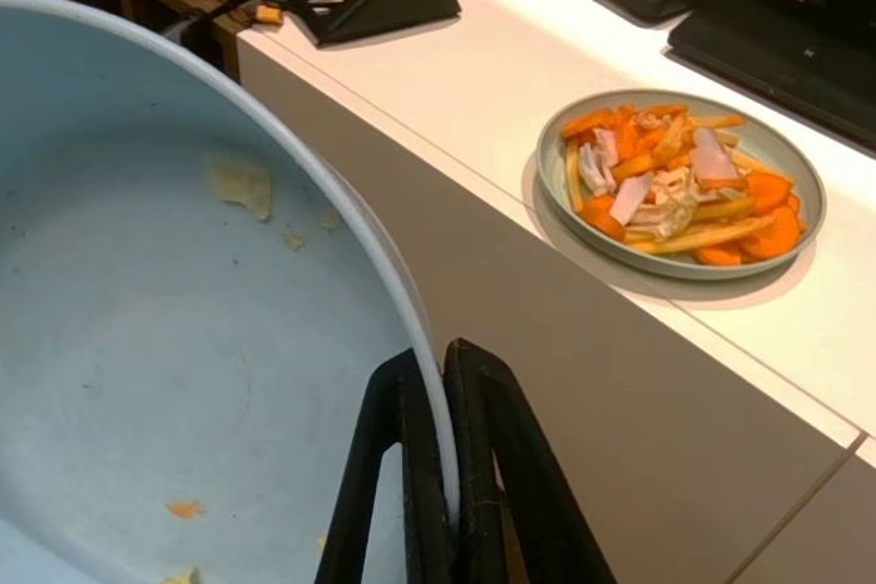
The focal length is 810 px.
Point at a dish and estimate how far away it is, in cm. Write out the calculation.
Position in the image: (741, 214)
Endpoints: (538, 154), (821, 217)
Size in the image = √((821 - 538)² + (217 - 154)²) = 290 px
Physical size ≈ 19.6 cm
Depth = focal length × physical size / size in the image = 810 × 19.6 / 290 = 54.7 cm
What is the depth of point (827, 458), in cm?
47.6
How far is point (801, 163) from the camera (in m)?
0.57
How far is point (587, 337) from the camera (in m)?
0.57
